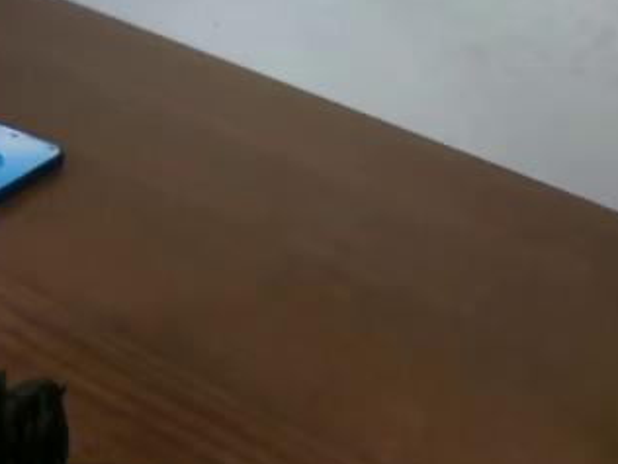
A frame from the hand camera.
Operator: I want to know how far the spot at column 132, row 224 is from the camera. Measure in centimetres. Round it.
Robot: Estimated at 41 centimetres.
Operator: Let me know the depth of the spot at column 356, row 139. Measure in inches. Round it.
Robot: 23 inches or so.
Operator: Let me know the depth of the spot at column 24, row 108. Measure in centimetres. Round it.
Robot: That's 50 centimetres.
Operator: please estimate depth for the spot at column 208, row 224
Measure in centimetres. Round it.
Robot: Roughly 43 centimetres.
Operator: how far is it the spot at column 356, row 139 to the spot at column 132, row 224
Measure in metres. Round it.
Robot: I get 0.25 metres.
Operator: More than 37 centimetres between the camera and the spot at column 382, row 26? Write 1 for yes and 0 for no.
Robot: 1
